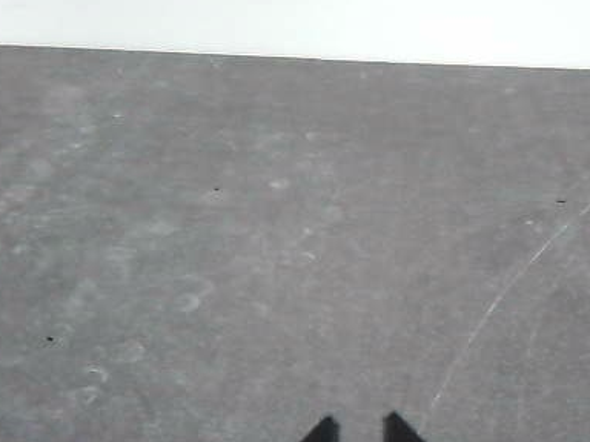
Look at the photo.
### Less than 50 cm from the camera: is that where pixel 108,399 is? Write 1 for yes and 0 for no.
1

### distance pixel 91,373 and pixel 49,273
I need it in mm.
about 88 mm

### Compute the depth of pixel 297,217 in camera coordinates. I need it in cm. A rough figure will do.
about 43 cm

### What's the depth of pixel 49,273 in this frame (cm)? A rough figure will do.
about 38 cm

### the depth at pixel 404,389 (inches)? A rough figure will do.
about 12 in

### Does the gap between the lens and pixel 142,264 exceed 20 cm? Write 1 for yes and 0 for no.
1

